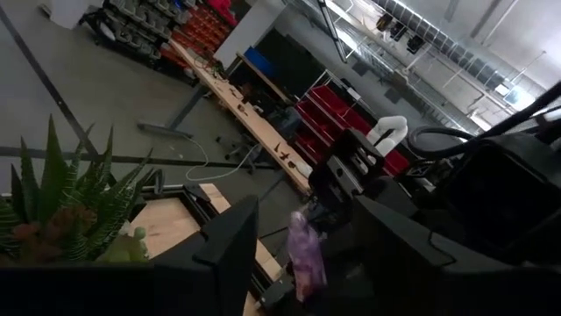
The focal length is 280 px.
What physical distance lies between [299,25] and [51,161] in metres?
4.902

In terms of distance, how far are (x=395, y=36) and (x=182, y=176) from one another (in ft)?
10.730

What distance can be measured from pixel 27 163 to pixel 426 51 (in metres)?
4.191

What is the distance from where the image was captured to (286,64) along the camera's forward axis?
4.485m

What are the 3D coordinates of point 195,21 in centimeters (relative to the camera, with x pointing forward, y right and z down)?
(396.5, -121.7, -195.6)

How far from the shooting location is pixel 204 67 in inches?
102.81

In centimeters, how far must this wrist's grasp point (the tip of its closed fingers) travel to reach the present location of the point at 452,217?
10.1

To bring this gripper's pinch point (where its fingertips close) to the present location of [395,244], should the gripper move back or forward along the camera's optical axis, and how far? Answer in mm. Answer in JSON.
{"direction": "back", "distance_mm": 37}

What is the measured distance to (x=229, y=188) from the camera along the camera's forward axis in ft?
9.249

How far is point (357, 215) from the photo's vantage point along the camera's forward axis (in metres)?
0.098

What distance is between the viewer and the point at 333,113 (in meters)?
3.720

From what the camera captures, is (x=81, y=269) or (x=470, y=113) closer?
(x=81, y=269)

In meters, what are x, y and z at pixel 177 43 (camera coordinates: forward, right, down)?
(2.545, -0.947, -1.057)

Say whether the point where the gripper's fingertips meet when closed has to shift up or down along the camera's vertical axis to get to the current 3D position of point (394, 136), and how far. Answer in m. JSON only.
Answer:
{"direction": "up", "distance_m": 0.197}

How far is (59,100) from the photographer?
2066mm

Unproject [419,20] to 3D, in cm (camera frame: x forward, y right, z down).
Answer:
(321.6, 156.6, -160.1)

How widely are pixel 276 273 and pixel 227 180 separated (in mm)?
2283

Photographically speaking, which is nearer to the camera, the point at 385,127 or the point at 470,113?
the point at 385,127

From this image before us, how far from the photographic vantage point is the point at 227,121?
4.396 metres

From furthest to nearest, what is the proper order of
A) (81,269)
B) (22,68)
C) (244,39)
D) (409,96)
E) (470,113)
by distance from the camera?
(244,39) → (409,96) → (470,113) → (22,68) → (81,269)

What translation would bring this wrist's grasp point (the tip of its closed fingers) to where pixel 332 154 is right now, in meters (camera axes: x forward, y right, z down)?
(0.101, 0.027, -0.023)

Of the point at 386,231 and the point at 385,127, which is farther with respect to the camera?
the point at 385,127

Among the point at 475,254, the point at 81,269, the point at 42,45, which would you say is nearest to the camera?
the point at 81,269

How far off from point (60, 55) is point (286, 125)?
2.190 meters

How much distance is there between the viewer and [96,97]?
7.998 ft

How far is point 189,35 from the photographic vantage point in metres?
4.031

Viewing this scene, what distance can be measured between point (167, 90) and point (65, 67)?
4.392 feet
